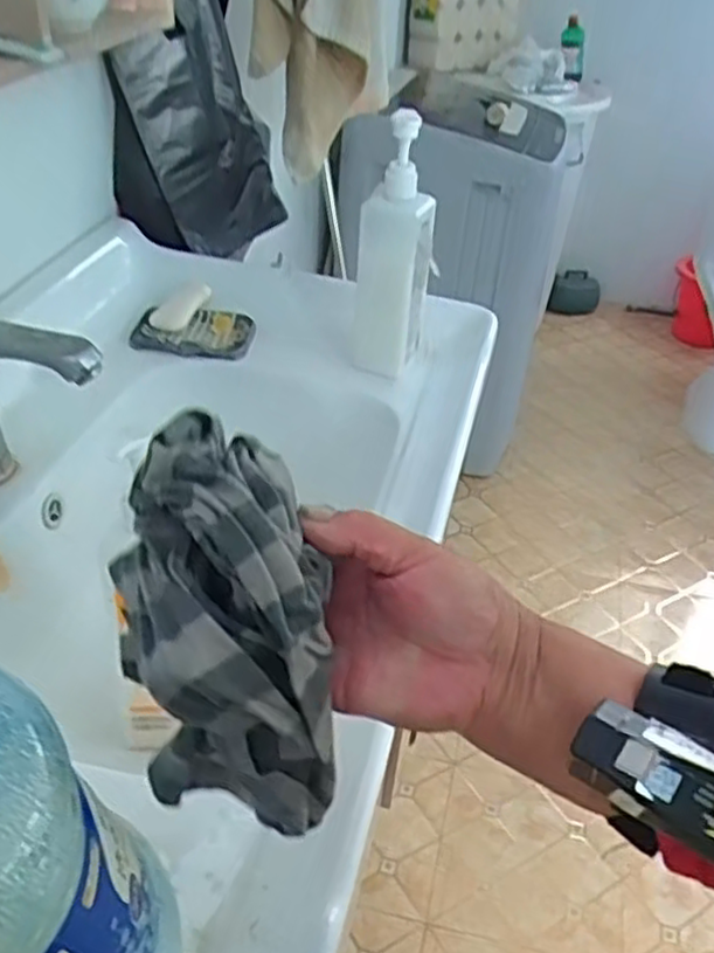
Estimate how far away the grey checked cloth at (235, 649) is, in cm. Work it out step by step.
Endpoints: (206, 411), (211, 789)
True size ~ 15.7 cm
Size in pixels = sqrt((211 - 206)**2 + (789 - 411)**2) = 378 px
Focal length ~ 820 px
Distance = focal length * true size / size in pixels = 820 * 15.7 / 378 = 34.1 cm
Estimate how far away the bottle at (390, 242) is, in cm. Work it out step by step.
Endpoints: (405, 108), (388, 378)
True size ~ 25.3 cm
Size in pixels = sqrt((405 - 388)**2 + (378 - 108)**2) = 271 px
Distance = focal length * true size / size in pixels = 820 * 25.3 / 271 = 76.6 cm
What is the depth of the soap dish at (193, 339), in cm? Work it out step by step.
Endpoints: (134, 328), (254, 337)
True size ~ 12.6 cm
Size in pixels = sqrt((254 - 134)**2 + (337 - 328)**2) = 120 px
Distance = focal length * true size / size in pixels = 820 * 12.6 / 120 = 86.1 cm
